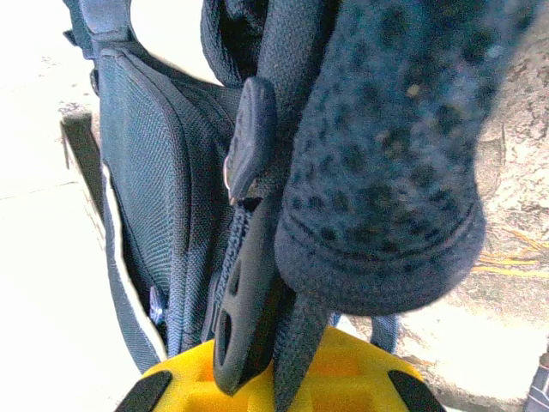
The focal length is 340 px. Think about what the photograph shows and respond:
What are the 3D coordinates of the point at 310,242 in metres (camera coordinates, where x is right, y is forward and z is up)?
(0.005, 0.049, -0.005)

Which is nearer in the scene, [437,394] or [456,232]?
[456,232]

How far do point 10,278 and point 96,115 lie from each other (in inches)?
17.00

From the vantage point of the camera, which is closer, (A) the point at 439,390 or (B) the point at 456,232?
(B) the point at 456,232

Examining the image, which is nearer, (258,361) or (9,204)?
(258,361)

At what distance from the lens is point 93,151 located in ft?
1.992

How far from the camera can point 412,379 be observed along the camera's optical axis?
60 mm

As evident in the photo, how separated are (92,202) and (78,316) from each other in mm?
334

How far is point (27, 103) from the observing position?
541 mm

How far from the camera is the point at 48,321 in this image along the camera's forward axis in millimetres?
736

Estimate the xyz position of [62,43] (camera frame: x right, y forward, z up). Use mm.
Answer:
(-299, 464, 228)

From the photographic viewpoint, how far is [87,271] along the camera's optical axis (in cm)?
80.3

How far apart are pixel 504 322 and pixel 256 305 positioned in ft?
0.415

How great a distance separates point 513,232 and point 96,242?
0.895 meters

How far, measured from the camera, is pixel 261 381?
0.060 meters

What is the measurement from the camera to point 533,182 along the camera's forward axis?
0.368 feet

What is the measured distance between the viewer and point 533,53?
102 millimetres

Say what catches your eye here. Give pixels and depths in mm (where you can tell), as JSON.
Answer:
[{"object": "padded shoulder strap", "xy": [386, 172]}, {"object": "dark strap", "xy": [300, 343], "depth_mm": 55}, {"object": "black buckle", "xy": [244, 309], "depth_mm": 58}]
